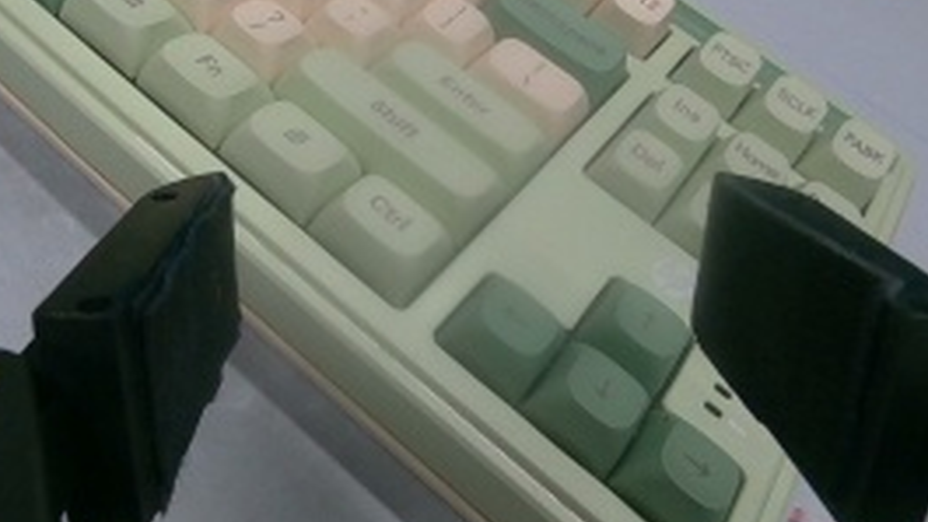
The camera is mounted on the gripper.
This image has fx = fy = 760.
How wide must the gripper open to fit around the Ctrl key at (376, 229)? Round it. roughly 0.02 metres
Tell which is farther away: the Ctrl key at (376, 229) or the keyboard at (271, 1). the keyboard
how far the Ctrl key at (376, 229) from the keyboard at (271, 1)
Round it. roughly 0.06 metres
